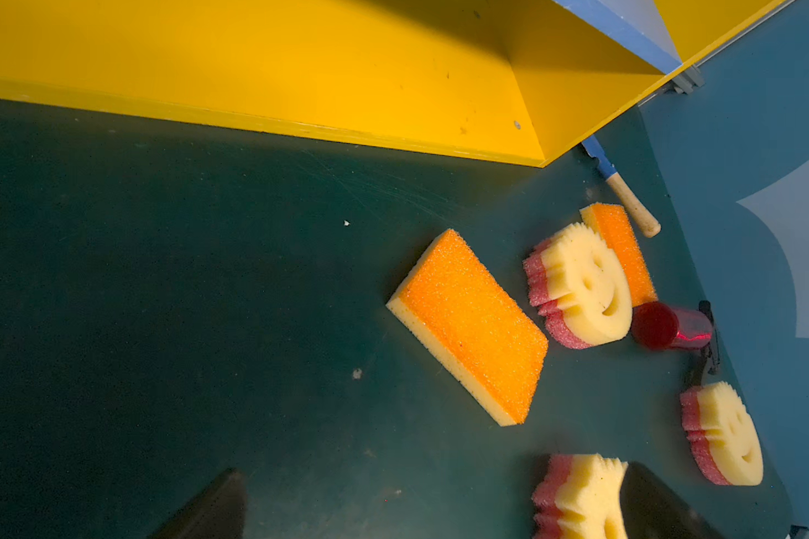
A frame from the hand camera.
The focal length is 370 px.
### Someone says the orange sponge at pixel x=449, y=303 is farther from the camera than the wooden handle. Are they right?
no

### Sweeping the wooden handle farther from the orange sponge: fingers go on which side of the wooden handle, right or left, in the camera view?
left

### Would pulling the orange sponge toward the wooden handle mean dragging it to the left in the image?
no

